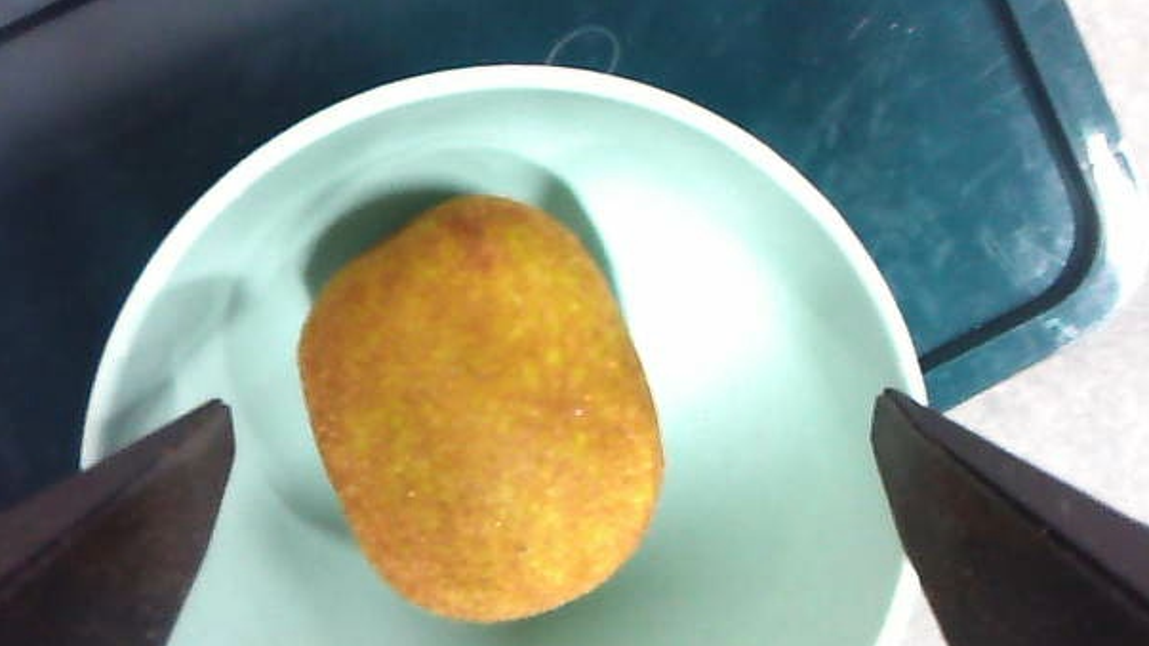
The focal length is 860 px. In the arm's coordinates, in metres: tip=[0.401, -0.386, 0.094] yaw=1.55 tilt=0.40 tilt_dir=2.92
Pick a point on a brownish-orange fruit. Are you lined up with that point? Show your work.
Brownish-orange fruit: at (481, 404)
Where the gripper would land: (555, 397)
Error right in the image ≈ -0.012 m
Error up in the image ≈ 0.000 m
Image right, in the arm's axes = (cos(yaw), sin(yaw)) = (cos(1.55), sin(1.55)) = (0.021, 1.000)
Image up, in the arm's axes = (-sin(yaw), cos(yaw)) = (-1.000, 0.021)
Move = error right * image right + error up * image up = -0.012 * (0.021, 1.000) + 0.000 * (-1.000, 0.021) = (0.000, -0.012) m
Goal = tip + move = (0.401, -0.386) + (0.000, -0.012) = (0.401, -0.398) m
Length of the move = sqrt(0.000^2 + (-0.012)^2) = 0.012 m
Lined up (within 0.02 m)? 0.012 < 0.02, so yes
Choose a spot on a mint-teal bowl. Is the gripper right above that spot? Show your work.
Mint-teal bowl: at (753, 305)
Where the gripper would land: (555, 397)
Error right in the image ≈ 0.040 m
Error up in the image ≈ 0.013 m
Image right, in the arm's axes = (cos(yaw), sin(yaw)) = (cos(1.55), sin(1.55)) = (0.021, 1.000)
Image up, in the arm's axes = (-sin(yaw), cos(yaw)) = (-1.000, 0.021)
Move = error right * image right + error up * image up = 0.040 * (0.021, 1.000) + 0.013 * (-1.000, 0.021) = (-0.012, 0.040) m
Goal = tip + move = (0.401, -0.386) + (-0.012, 0.040) = (0.389, -0.346) m
Length of the move = sqrt((-0.012)^2 + 0.040^2) = 0.042 m
Lined up (within 0.02 m)? 0.042 >= 0.02, so no
